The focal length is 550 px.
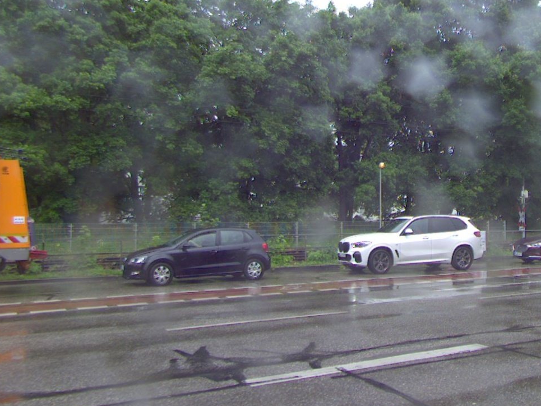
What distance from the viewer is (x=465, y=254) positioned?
17252 millimetres

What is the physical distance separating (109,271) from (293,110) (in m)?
16.8

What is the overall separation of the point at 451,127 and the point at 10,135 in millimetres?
24989

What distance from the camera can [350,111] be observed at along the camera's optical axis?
34316 millimetres

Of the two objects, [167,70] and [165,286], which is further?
[167,70]

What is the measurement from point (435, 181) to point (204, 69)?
18.2 m

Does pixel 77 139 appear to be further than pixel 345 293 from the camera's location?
Yes

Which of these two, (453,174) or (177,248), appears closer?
(177,248)

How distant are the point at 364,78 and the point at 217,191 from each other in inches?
466

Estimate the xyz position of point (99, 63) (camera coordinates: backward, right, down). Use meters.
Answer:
(-26.91, -7.82, -6.23)

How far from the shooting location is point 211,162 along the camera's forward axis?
32.9 meters

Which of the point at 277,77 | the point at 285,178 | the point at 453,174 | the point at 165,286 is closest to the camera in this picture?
the point at 165,286

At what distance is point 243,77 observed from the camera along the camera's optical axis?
35.0 m

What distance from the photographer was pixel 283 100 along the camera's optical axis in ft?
99.2

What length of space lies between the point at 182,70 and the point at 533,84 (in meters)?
21.5

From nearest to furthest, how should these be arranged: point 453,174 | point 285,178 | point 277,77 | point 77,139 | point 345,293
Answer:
point 345,293
point 77,139
point 277,77
point 285,178
point 453,174

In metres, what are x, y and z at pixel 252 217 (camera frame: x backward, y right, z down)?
(-30.72, -0.93, 0.78)

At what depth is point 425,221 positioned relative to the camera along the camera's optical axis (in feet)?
55.4

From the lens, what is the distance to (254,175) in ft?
109

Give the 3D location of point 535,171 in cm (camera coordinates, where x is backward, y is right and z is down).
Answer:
(-3574, 1809, -209)

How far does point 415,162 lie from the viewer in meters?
34.1

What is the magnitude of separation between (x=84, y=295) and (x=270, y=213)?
1602cm

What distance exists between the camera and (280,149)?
1337 inches
